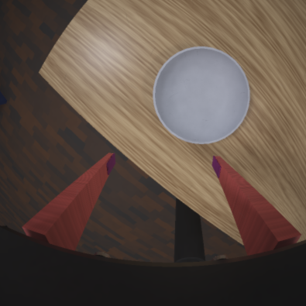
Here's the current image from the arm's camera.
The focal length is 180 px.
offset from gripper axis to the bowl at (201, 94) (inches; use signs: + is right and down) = [2.3, -1.7]
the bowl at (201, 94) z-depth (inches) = 10.8
